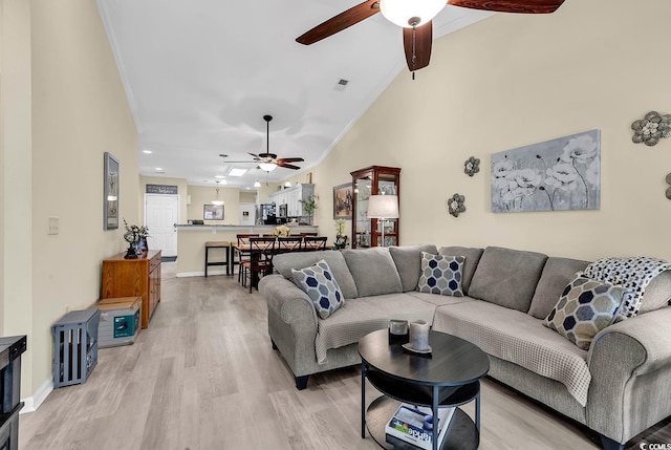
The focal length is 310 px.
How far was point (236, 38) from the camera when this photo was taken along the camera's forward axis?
3.59 metres

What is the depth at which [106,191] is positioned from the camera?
3338mm

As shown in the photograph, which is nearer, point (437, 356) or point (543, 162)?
point (437, 356)

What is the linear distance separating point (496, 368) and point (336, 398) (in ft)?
3.76

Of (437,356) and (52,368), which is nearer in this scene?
(437,356)

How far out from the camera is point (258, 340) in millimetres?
3107

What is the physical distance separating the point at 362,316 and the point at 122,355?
2.18m

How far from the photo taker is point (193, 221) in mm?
7719

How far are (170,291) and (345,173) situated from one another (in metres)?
3.81

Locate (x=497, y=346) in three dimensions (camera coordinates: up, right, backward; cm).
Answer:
(-83, 110, -210)

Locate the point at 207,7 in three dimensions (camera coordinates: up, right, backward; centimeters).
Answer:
(222, -131, -316)

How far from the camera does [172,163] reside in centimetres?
796

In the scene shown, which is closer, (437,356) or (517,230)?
(437,356)

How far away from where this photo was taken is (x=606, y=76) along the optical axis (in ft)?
7.89

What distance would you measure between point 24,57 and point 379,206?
3307 millimetres

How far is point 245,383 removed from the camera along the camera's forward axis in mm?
2279

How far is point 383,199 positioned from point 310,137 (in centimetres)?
314

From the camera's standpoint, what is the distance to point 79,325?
2256 millimetres

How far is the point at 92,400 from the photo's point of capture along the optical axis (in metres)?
2.05

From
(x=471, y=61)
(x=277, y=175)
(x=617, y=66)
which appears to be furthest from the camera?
(x=277, y=175)

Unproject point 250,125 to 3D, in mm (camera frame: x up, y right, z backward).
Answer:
(1818, -1560, -5645)

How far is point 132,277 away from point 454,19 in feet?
15.3

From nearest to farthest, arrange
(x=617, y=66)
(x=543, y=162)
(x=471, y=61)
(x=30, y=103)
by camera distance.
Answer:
(x=30, y=103), (x=617, y=66), (x=543, y=162), (x=471, y=61)
